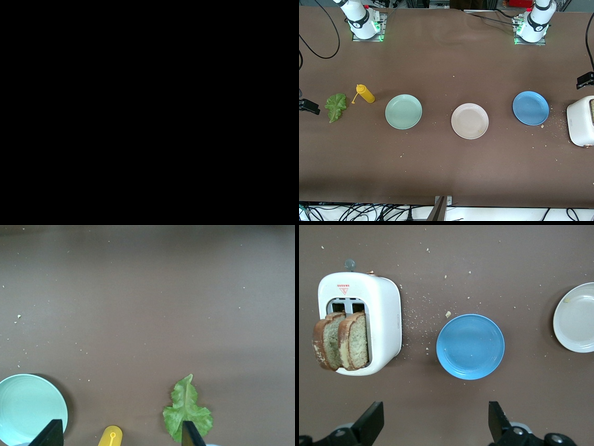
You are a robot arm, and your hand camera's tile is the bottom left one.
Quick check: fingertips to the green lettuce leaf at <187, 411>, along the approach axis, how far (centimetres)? about 31 cm
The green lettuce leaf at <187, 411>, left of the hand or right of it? right
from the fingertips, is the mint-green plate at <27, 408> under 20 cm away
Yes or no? no
